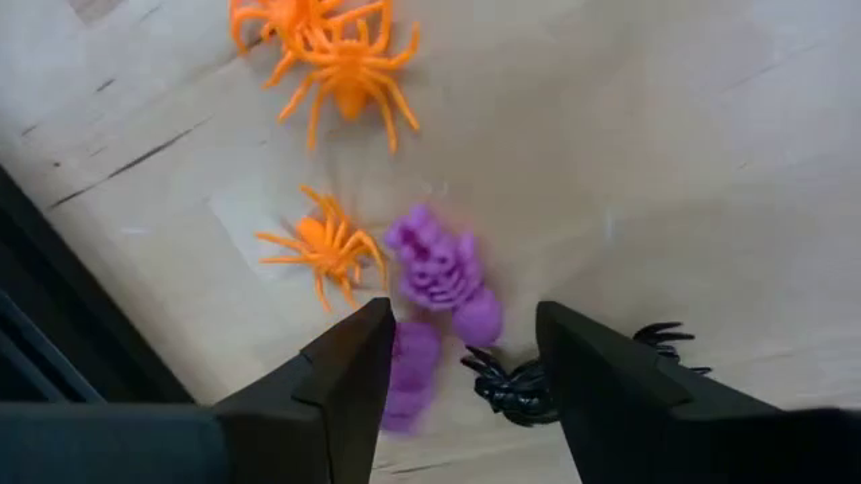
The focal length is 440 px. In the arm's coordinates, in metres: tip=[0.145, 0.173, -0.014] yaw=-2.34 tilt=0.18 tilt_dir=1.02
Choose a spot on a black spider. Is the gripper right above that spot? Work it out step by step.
Black spider: at (518, 387)
Spot straight below the gripper: (473, 321)
Gap right in the image ≈ 0.012 m
Gap up in the image ≈ -0.017 m
Image right, in the arm's axes = (cos(yaw), sin(yaw)) = (cos(-2.34), sin(-2.34)) = (-0.696, -0.718)
Image up, in the arm's axes = (-sin(yaw), cos(yaw)) = (0.718, -0.696)
Move = gap right × image right + gap up × image up = 0.012 × (-0.696, -0.718) + (-0.017) × (0.718, -0.696) = (-0.021, 0.003) m
Target = tip + move = (0.145, 0.173) + (-0.021, 0.003) = (0.124, 0.176) m
Length of the move = √((-0.021)² + 0.003²) = 0.021 m
Lined up (within 0.02 m)? 0.021 ≥ 0.02, so no
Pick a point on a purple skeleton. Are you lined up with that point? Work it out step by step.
Purple skeleton: at (441, 269)
Spot straight below the gripper: (473, 321)
Gap right in the image ≈ -0.008 m
Gap up in the image ≈ 0.016 m
Image right, in the arm's axes = (cos(yaw), sin(yaw)) = (cos(-2.34), sin(-2.34)) = (-0.696, -0.718)
Image up, in the arm's axes = (-sin(yaw), cos(yaw)) = (0.718, -0.696)
Move = gap right × image right + gap up × image up = -0.008 × (-0.696, -0.718) + 0.016 × (0.718, -0.696) = (0.017, -0.005) m
Target = tip + move = (0.145, 0.173) + (0.017, -0.005) = (0.162, 0.168) m
Length of the move = √(0.017² + (-0.005)²) = 0.018 m
Lined up (within 0.02 m)? 0.018 < 0.02, so yes
